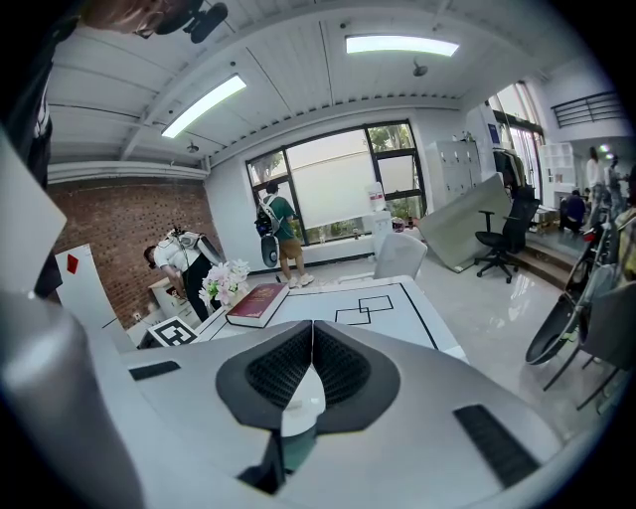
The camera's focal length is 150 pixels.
Looking at this photo, what's the depth of the point at <238, 211>? No need to be exact. Reply in plain English. In camera coordinates, the point at <238, 211> has a depth of 10 feet.
The point at <416, 177> is how far from the point at <238, 211>? No need to be exact. Reply in plain English. Straight-line distance, the point at <238, 211> to the point at <416, 177>: 13 feet.
Please determine how far apart the point at <236, 249> and the point at <361, 237> are. No need to be exact. Reply in plain English. Taking depth into account, the point at <236, 249> and the point at <361, 237> are 9 feet apart.
What is the true 3D distance from the point at <232, 128> to the point at <355, 160>? No need to be exact. Reply in plain English. Measured in 3D, the distance from the point at <232, 128> to the point at <355, 160> is 8 feet.
